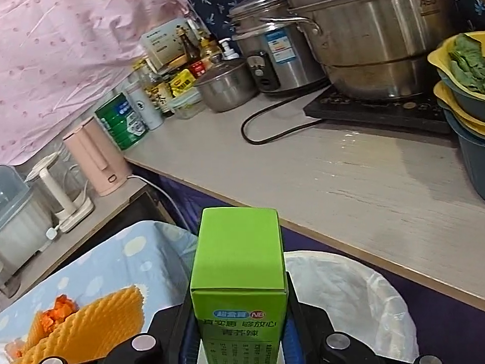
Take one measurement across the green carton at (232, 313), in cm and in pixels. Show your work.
Physical span ~ 2.9 cm
Opposite edges: (194, 312), (285, 316)
Apparent span = sqrt((285 - 194)**2 + (316 - 312)**2) = 91 px
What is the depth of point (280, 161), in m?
0.514
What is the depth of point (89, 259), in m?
0.609
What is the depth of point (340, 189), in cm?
39.3
